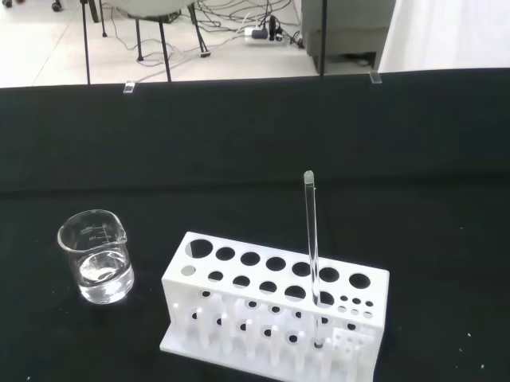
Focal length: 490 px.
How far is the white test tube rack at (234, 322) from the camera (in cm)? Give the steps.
Actual size ≈ 22.5 cm
Opposite edges: (165, 292), (382, 334)
Size in pixels = √((382 − 165)² + (334 − 292)²) = 221 px
Distance from the camera = focal length × actual size ÷ size in pixels = 490 × 22.5 ÷ 221 = 49.9 cm
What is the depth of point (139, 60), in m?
2.738
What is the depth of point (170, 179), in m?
0.764
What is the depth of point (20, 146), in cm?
83.9
